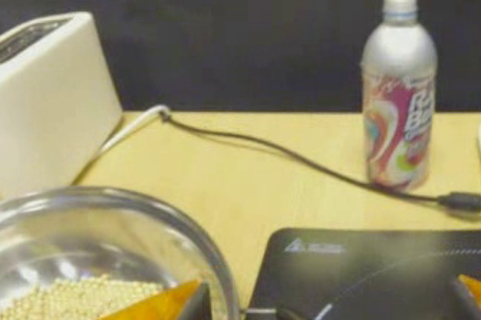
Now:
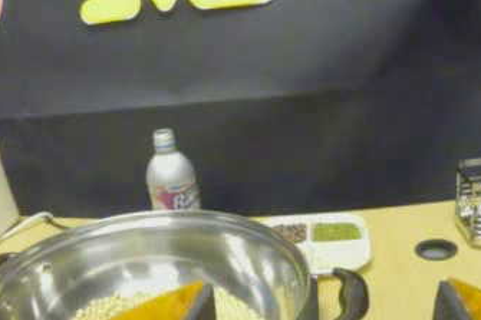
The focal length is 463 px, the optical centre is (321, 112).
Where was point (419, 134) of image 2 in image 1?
out of view
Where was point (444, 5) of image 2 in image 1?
out of view
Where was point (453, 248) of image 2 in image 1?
out of view
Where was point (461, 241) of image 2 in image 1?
out of view
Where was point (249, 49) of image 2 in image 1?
out of view
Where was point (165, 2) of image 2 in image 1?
out of view
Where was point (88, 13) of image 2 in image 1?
out of view
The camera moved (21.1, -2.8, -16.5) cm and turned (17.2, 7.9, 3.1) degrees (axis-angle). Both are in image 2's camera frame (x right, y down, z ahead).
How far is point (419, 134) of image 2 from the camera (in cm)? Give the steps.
In image 1: out of view, so can't triangulate
Depth ≈ 82.0 cm
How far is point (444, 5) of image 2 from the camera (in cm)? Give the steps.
In image 1: out of view, so can't triangulate
Depth ≈ 77.4 cm
